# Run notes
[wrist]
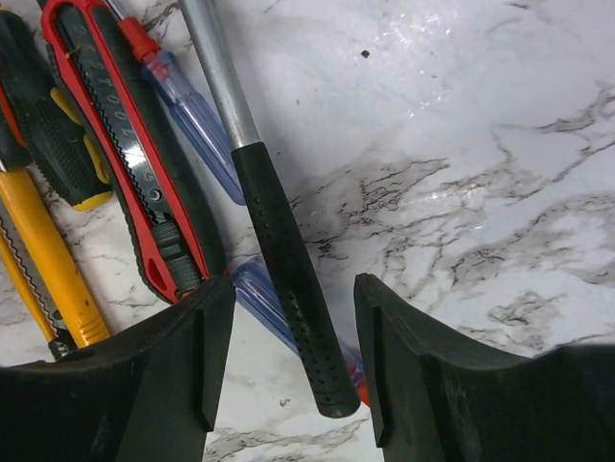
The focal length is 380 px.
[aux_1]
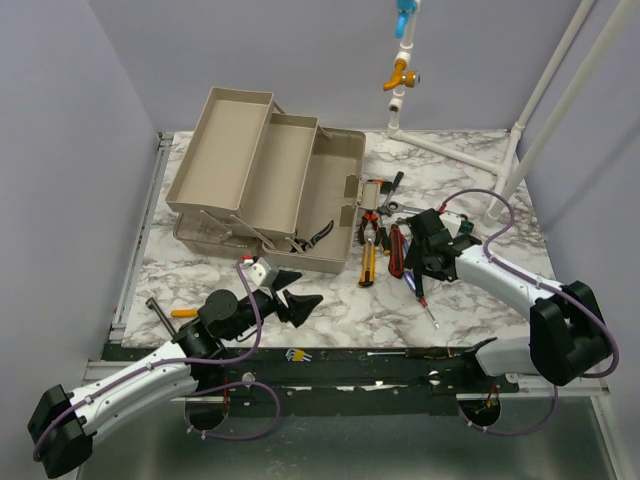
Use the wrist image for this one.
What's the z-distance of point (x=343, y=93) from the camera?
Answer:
16.1 centimetres
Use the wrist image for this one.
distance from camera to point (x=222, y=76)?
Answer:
15.1 centimetres
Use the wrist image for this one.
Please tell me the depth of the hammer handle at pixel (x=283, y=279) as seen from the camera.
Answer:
15.8 centimetres
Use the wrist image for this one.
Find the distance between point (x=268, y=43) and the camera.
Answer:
15.7 centimetres
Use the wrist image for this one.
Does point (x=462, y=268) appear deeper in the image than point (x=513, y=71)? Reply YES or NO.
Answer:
YES
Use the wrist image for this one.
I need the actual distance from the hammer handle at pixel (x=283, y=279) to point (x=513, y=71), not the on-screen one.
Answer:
12.7 centimetres
